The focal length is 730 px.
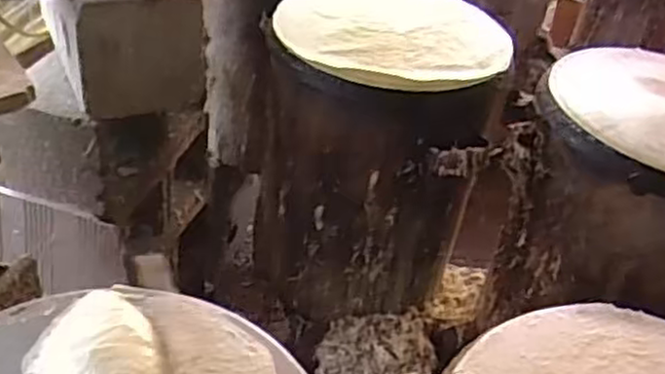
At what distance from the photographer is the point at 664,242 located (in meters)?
1.00

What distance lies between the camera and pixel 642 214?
986 millimetres

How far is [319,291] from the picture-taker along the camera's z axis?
1.28 metres

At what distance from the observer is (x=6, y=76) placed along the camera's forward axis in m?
0.74

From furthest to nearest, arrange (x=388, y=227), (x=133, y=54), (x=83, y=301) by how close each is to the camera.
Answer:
(x=388, y=227) > (x=133, y=54) > (x=83, y=301)

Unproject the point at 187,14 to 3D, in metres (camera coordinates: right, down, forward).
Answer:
(-0.205, -0.245, 1.038)

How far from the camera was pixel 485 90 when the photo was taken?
3.590ft

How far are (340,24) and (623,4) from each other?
1253 millimetres

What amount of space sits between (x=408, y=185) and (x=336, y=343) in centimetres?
31.8

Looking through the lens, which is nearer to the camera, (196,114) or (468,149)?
(468,149)

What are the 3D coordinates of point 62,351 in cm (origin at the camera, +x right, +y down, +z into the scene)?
(-22.3, 13.6, 59.8)

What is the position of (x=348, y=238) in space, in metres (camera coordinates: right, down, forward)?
(0.026, 0.084, 1.190)

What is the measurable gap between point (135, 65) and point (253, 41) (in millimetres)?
393

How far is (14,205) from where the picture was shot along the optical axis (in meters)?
1.22

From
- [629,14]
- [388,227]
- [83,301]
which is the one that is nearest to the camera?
[83,301]

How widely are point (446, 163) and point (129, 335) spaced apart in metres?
0.61

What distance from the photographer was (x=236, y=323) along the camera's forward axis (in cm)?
66.4

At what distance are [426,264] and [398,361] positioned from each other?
180 mm

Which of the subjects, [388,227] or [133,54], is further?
[388,227]

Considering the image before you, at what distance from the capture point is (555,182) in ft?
3.47

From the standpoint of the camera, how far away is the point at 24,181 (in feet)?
3.89

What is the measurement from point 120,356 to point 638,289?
753mm

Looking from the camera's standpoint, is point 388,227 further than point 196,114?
No
